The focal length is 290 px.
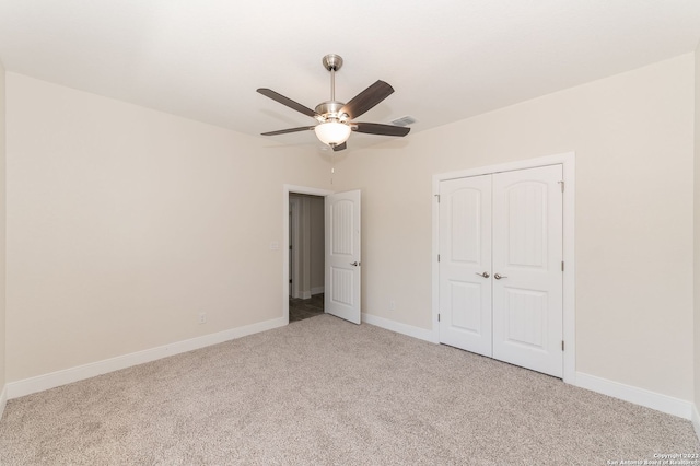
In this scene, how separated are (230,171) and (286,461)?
10.2 ft

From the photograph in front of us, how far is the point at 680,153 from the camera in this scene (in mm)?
2162

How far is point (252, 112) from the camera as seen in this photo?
3.11 meters

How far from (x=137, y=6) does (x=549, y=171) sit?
3.36 metres

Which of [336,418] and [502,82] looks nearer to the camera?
[336,418]

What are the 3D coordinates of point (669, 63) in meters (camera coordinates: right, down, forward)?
(2.40, -1.27, 2.20)

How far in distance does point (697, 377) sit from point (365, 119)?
11.2 ft

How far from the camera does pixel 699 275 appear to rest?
6.59 ft

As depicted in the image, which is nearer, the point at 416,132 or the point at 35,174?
the point at 35,174

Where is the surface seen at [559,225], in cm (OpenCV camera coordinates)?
(193, -7, 269)

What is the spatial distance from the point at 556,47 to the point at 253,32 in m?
2.08

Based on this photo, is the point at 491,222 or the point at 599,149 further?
the point at 491,222

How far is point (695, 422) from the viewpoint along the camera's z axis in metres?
2.01

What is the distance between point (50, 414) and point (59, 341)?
658 millimetres

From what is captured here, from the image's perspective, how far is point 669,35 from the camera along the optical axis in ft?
6.36

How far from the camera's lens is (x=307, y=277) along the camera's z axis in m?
6.23

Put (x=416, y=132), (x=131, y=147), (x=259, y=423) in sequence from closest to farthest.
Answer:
(x=259, y=423) → (x=131, y=147) → (x=416, y=132)

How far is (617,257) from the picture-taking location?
2406 mm

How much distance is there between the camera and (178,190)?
328 centimetres

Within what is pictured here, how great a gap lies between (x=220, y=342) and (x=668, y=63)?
495 centimetres

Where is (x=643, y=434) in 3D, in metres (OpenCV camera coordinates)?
(1.96, 1.34, 1.95)

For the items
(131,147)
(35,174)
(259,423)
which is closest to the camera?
(259,423)

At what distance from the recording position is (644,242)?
7.51 feet
